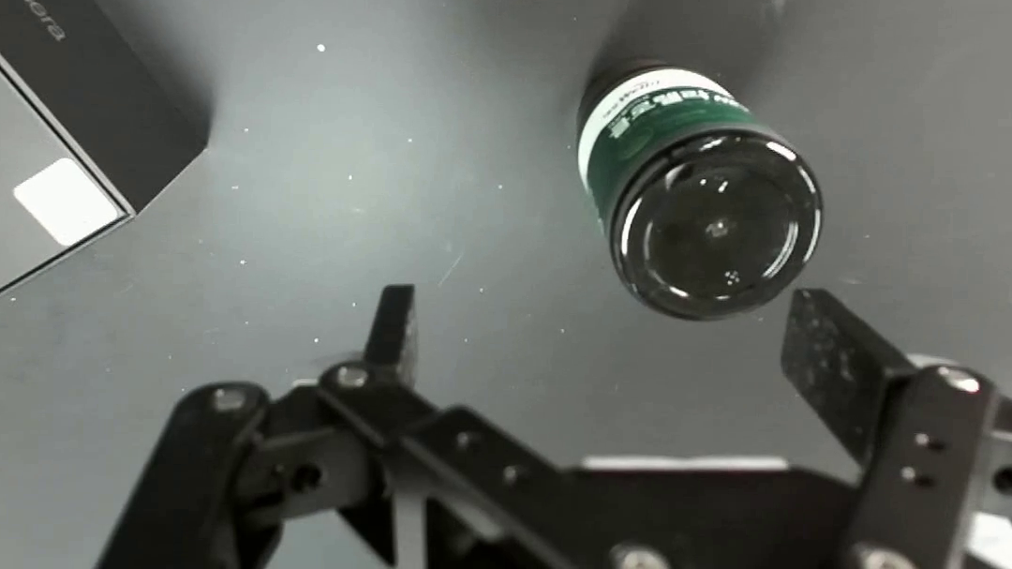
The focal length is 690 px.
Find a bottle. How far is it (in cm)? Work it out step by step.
Position in the image: (700, 183)
Edges: (600, 221), (793, 147)
Size in the image = sqrt((793 - 600)^2 + (221 - 147)^2) = 207 px
Physical size: about 6.0 cm
Distance = focal length * physical size / size in the image = 690 * 6.0 / 207 = 20.0 cm
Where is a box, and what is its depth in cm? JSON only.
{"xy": [34, 136], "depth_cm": 23.5}
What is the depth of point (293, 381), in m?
0.38
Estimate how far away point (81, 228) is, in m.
0.25
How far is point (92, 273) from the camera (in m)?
0.35
